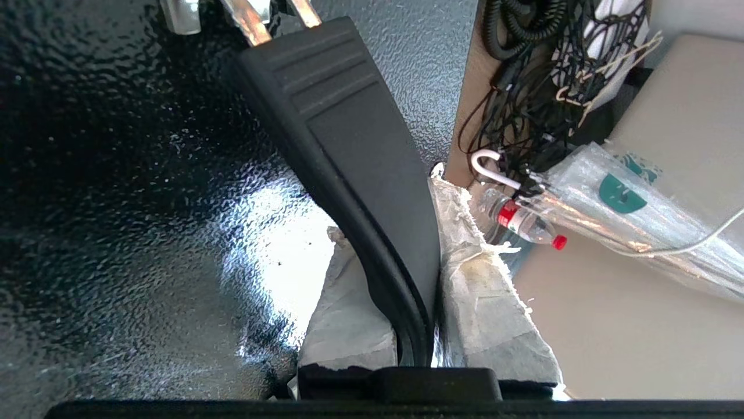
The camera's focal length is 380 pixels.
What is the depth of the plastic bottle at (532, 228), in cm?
83.6
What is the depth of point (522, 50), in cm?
67.8
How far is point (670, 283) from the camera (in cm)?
74.7
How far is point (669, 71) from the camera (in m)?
0.878
